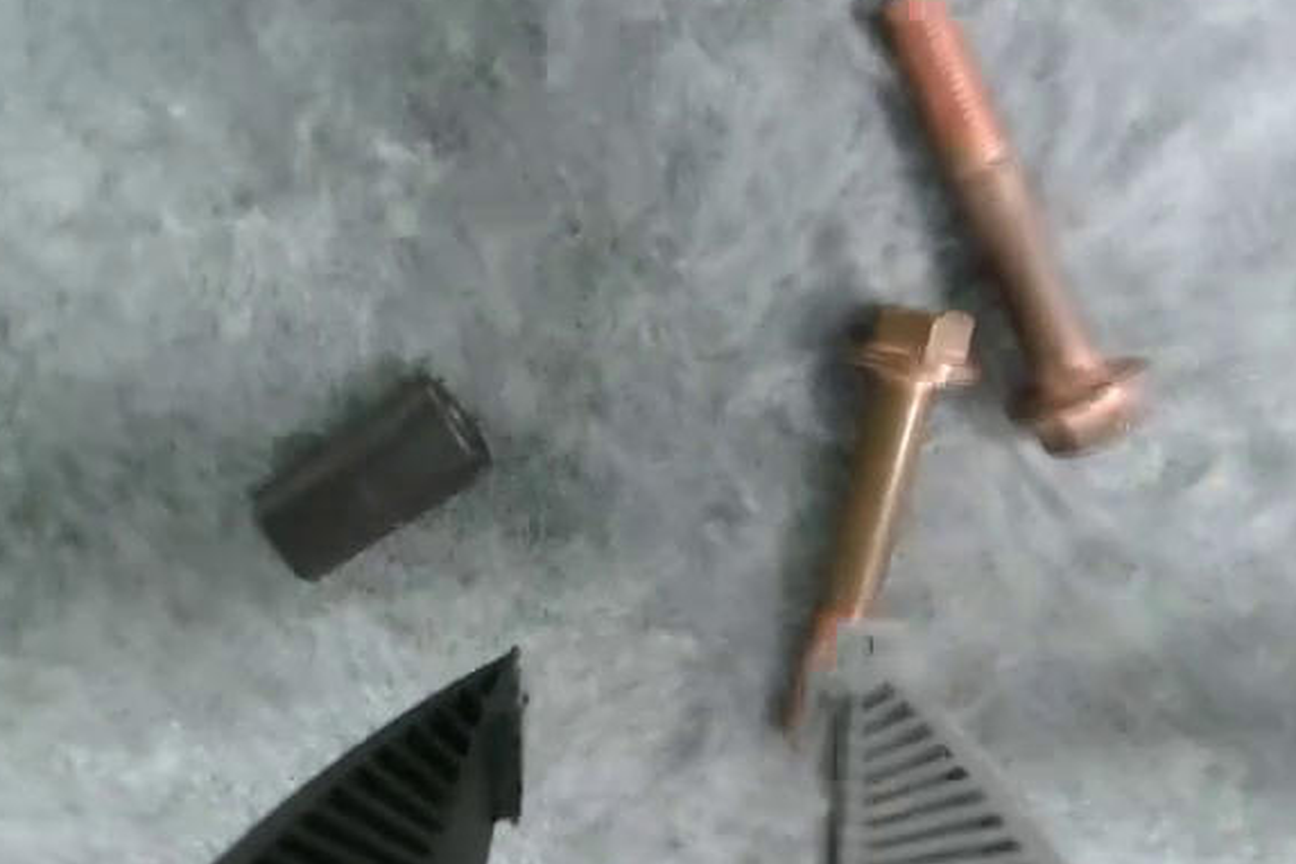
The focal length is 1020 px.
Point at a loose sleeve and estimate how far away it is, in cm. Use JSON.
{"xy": [369, 476], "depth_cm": 15.6}
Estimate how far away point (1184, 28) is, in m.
0.156
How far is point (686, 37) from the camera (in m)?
0.157
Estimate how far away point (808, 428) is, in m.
0.167
